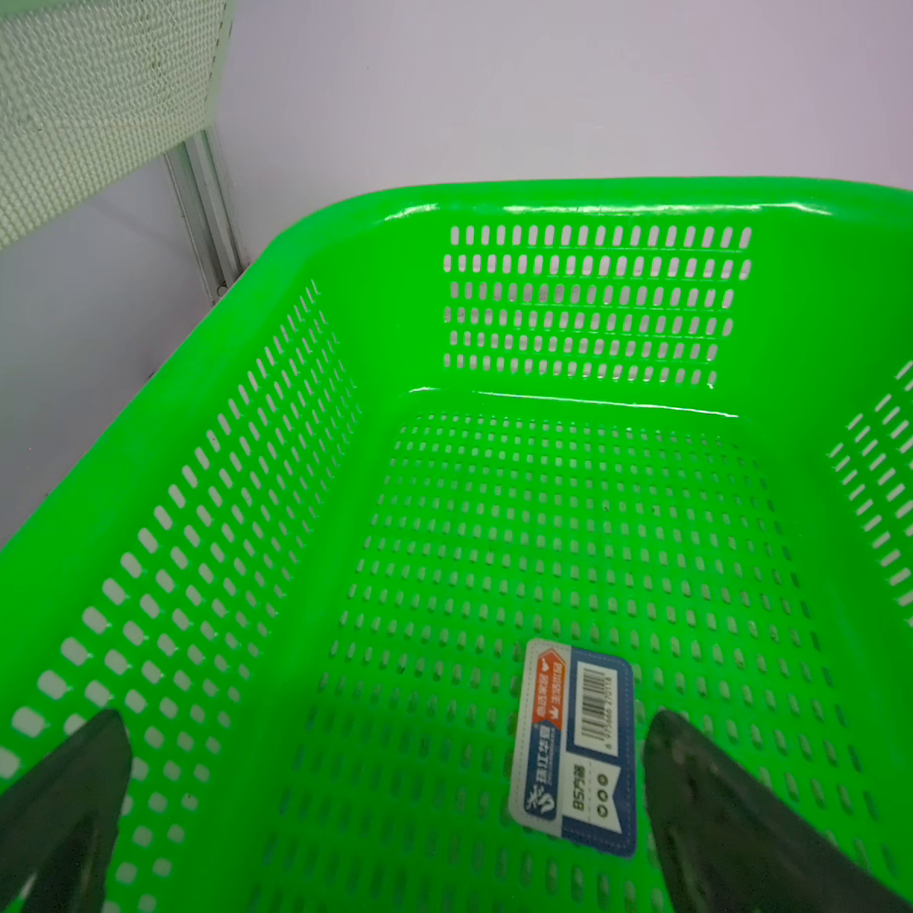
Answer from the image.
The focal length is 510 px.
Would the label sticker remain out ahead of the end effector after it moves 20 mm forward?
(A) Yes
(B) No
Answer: (A)
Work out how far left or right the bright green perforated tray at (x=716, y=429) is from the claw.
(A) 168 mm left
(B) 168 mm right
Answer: (B)
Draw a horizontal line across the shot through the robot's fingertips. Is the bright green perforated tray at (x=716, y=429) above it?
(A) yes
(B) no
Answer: (A)
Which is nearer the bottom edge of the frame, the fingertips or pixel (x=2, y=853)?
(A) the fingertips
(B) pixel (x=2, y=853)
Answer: (B)
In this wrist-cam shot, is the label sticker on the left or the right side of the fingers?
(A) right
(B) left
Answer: (A)
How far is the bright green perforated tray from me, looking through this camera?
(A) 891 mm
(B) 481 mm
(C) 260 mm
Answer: (C)
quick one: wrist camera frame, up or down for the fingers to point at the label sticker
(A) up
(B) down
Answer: (B)
